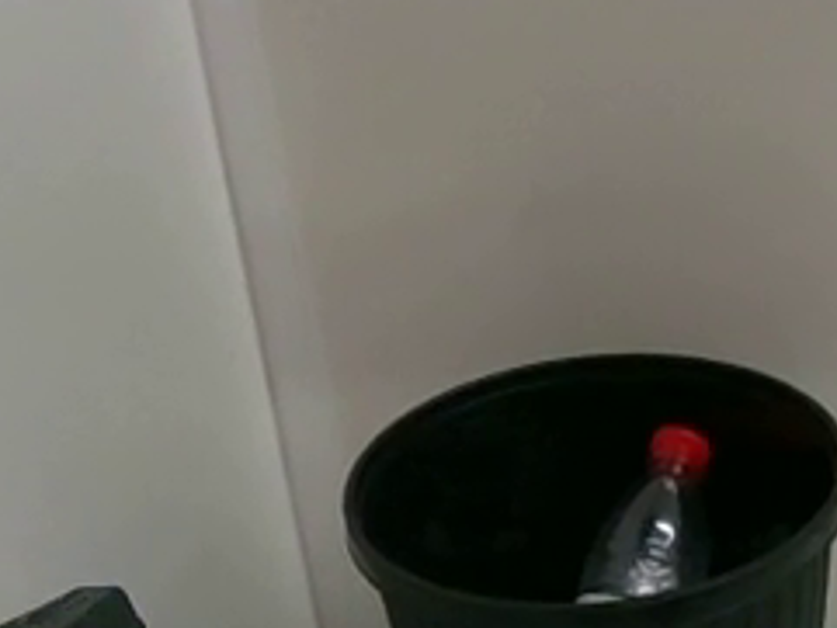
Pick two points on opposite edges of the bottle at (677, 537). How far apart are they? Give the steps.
Real size ≈ 5.1 cm
Edges: (622, 508), (708, 554)
Size in the image = √((708 − 622)² + (554 − 508)²) = 98 px
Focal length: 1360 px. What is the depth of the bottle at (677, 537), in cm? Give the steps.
Depth = focal length × real size / size in the image = 1360 × 5.1 / 98 = 70.8 cm
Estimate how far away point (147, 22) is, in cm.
70.4
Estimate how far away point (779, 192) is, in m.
0.766
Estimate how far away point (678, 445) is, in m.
0.723
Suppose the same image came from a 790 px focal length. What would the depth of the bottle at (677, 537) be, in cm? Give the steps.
Depth = focal length × real size / size in the image = 790 × 5.1 / 98 = 41.1 cm
